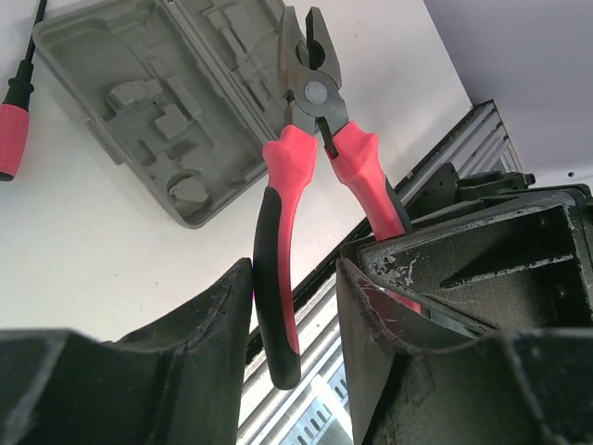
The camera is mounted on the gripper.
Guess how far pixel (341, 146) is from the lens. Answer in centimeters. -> About 14.9 cm
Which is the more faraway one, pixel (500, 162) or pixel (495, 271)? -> Pixel (500, 162)
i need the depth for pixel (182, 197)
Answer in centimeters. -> About 33.4 cm
